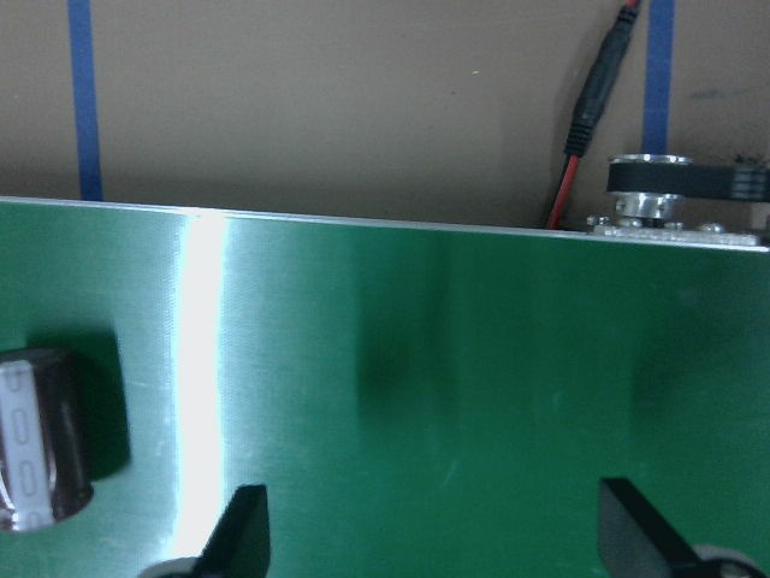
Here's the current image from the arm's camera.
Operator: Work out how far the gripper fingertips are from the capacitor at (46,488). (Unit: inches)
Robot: 4.8 inches
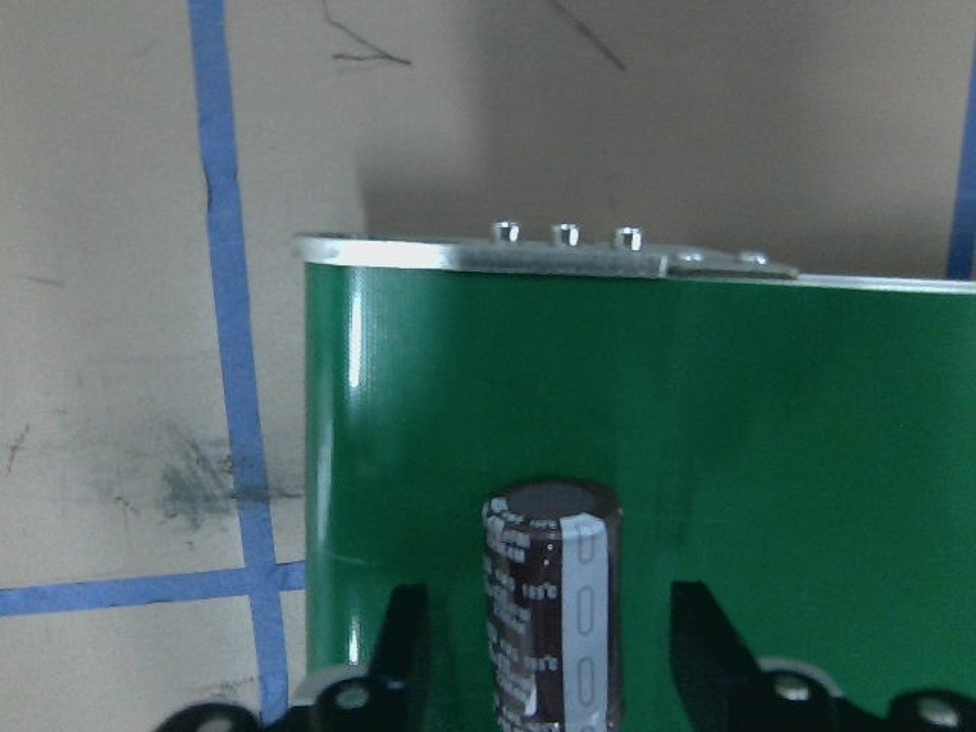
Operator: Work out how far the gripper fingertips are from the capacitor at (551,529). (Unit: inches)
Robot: 1.0 inches
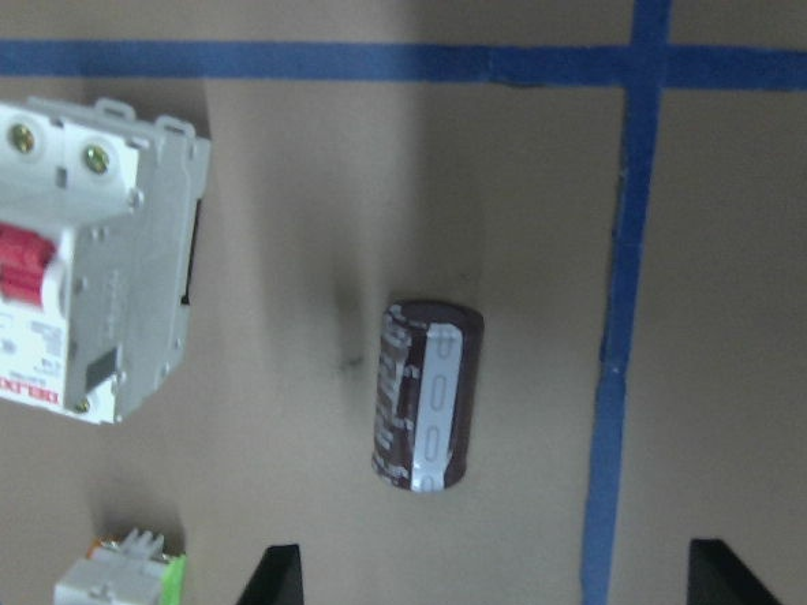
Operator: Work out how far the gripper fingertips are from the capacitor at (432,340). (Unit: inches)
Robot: 2.3 inches
